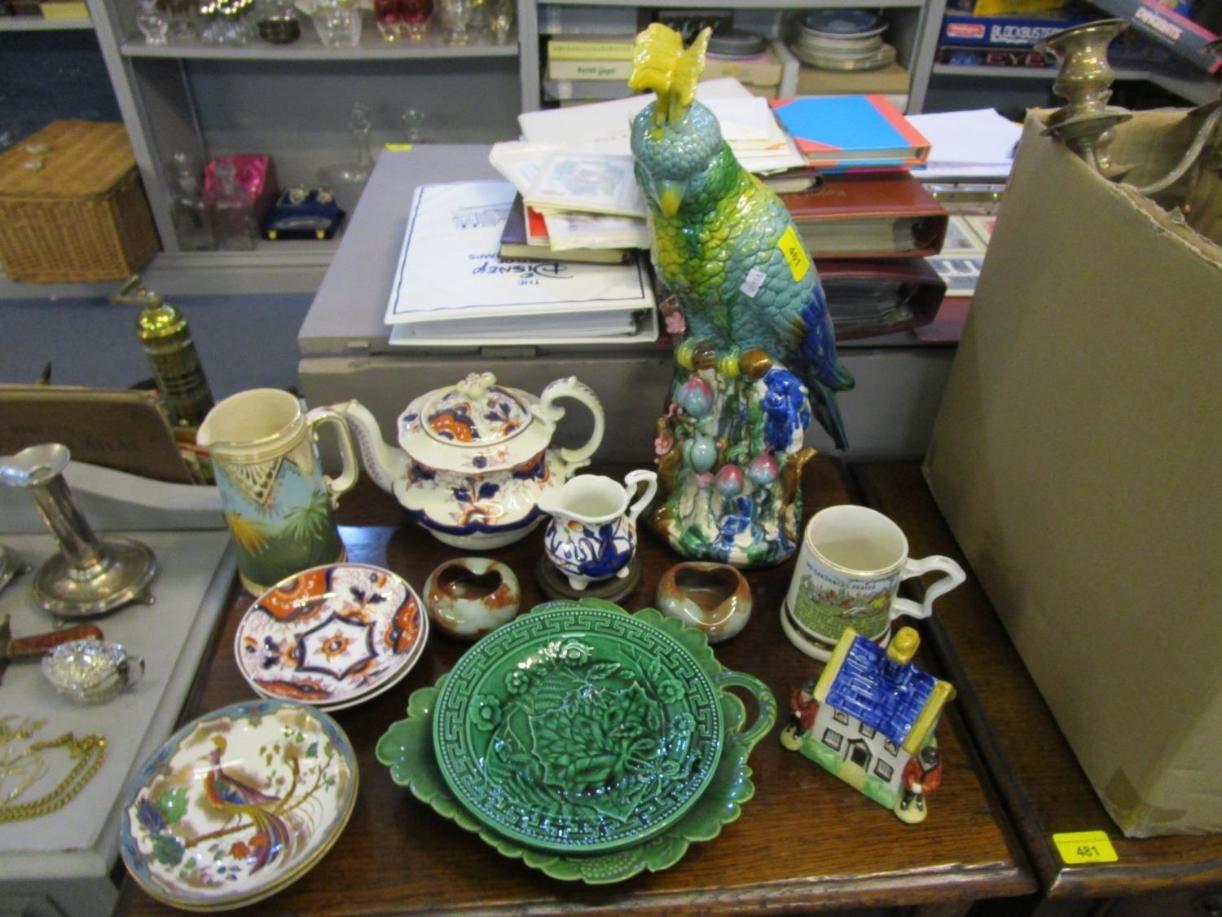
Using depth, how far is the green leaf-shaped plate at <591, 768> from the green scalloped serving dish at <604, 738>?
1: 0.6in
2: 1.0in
2: 1.0in
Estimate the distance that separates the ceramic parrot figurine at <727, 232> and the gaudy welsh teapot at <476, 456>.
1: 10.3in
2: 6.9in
1: 10.3in
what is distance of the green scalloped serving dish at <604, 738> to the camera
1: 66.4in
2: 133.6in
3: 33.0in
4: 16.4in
3: 33.0in
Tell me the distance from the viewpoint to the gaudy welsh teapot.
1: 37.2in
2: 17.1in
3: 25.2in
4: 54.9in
1: 37.2in
